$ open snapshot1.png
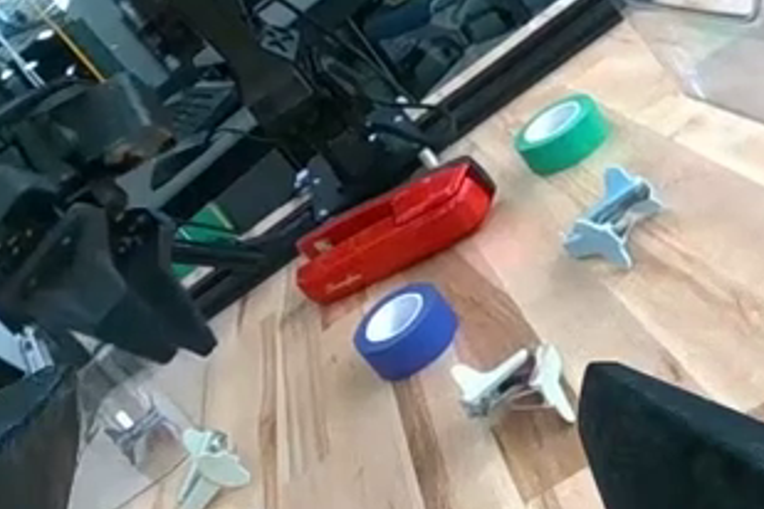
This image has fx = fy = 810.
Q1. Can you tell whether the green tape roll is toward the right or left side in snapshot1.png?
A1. Right

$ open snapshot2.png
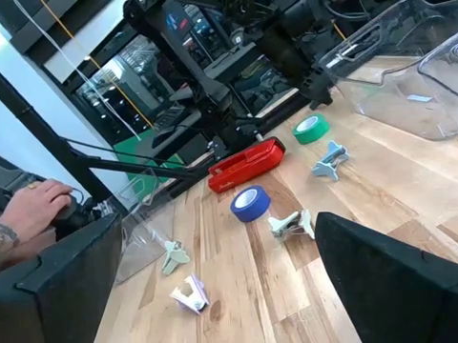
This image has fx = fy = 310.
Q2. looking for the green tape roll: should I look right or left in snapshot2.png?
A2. Right

